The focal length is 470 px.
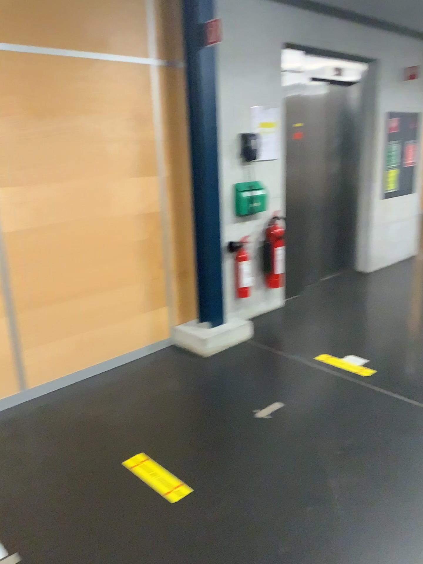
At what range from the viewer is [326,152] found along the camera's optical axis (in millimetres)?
4434

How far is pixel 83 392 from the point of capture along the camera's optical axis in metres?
3.05

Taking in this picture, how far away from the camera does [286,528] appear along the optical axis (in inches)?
73.9

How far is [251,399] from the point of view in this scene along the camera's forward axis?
113 inches

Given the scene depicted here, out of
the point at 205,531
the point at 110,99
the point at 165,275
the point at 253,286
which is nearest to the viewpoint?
the point at 205,531

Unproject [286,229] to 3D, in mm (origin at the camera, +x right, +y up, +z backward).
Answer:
(682, 420, -4227)

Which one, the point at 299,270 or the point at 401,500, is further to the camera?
the point at 299,270

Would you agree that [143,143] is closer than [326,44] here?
Yes

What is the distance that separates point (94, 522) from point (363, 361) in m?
2.06

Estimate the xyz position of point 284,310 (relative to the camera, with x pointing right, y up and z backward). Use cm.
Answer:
(67, -32, -428)

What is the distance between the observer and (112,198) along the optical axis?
3178 millimetres

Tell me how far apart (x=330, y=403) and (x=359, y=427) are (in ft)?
0.91

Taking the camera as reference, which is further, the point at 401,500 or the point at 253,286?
the point at 253,286

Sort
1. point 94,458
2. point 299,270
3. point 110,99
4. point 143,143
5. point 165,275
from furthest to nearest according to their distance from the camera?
1. point 299,270
2. point 165,275
3. point 143,143
4. point 110,99
5. point 94,458

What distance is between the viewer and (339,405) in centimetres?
275

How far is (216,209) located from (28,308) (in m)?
1.57

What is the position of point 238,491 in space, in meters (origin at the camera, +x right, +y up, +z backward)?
(0.12, -0.96, -2.09)

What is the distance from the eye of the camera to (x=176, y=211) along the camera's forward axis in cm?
343

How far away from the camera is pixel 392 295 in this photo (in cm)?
451

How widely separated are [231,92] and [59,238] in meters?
1.75

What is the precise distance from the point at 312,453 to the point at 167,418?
2.74ft

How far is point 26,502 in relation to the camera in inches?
81.8

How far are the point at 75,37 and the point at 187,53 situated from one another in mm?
808
